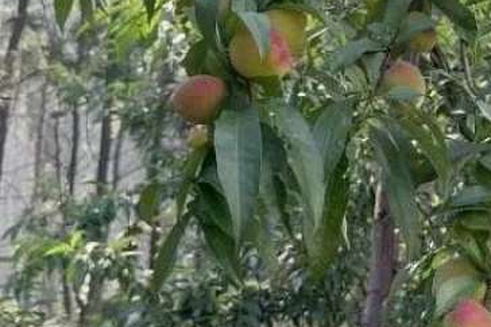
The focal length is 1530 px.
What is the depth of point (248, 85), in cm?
138.6
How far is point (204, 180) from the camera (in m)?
1.359
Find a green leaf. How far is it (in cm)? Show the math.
Position in the image: (239, 164)
Opposite edges: (238, 111), (240, 239)
Size in pixels = sqrt((240 - 238)^2 + (239 - 111)^2) = 128 px
True size ≈ 10.8 cm
Distance = focal length * true size / size in pixels = 1530 * 10.8 / 128 = 129.1 cm
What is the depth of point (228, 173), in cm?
127.0
